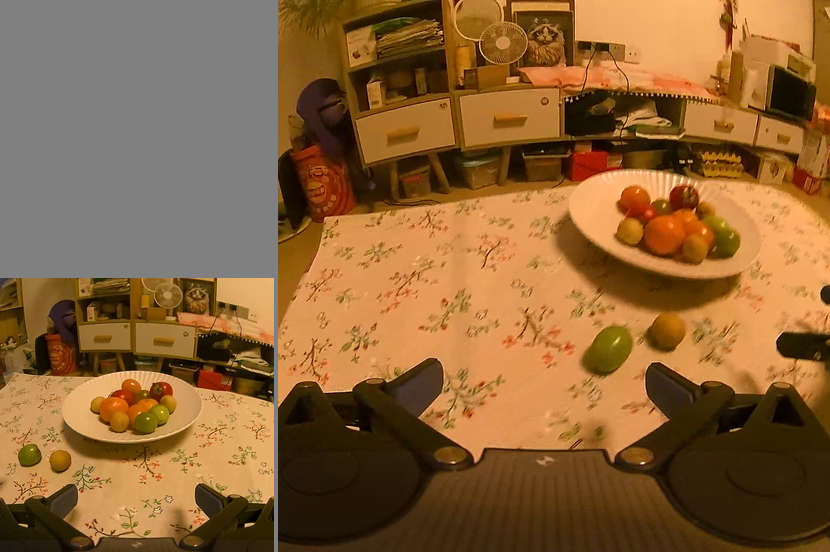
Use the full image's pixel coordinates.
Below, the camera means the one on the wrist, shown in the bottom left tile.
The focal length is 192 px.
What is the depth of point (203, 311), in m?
1.040
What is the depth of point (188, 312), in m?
1.075
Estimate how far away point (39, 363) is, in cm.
128.8
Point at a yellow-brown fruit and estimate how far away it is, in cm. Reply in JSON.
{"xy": [60, 460], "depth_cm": 22.0}
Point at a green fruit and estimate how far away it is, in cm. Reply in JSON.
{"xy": [29, 455], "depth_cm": 22.7}
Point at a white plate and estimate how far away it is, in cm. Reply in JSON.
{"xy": [76, 418], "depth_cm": 26.3}
